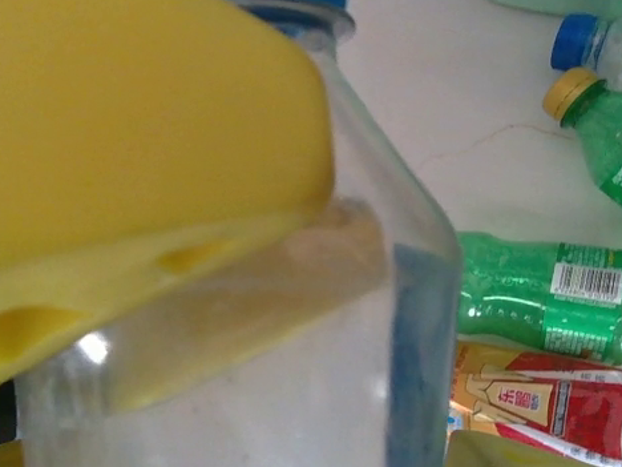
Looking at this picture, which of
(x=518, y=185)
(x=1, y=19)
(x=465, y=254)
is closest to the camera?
(x=1, y=19)

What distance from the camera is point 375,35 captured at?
43.0 centimetres

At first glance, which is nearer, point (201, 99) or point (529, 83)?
point (201, 99)

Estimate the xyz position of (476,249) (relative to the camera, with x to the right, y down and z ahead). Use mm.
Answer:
(95, 10, 310)

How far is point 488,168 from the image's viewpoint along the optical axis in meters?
0.368

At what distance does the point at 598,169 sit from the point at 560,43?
84 mm

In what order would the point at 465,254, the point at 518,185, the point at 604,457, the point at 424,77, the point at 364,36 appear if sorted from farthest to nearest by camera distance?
the point at 364,36, the point at 424,77, the point at 518,185, the point at 465,254, the point at 604,457

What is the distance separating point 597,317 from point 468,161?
144mm

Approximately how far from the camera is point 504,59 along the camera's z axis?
0.383 metres

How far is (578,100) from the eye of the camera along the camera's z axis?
31.4 cm

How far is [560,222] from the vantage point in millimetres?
341

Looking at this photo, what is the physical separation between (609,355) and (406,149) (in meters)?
0.192

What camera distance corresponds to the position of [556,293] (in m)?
0.275

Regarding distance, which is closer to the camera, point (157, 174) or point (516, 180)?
point (157, 174)

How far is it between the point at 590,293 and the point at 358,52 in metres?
0.260

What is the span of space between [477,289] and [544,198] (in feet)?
0.301

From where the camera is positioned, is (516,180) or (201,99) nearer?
(201,99)

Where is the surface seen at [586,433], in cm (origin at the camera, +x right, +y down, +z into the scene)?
(13.3, 9.6, 25.7)

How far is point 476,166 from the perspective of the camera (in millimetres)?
371

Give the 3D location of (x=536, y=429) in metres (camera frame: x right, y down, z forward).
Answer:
(0.113, 0.098, 0.266)

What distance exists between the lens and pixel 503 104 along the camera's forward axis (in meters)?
0.375

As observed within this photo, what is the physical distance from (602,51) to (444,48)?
111mm

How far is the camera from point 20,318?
1.63 inches
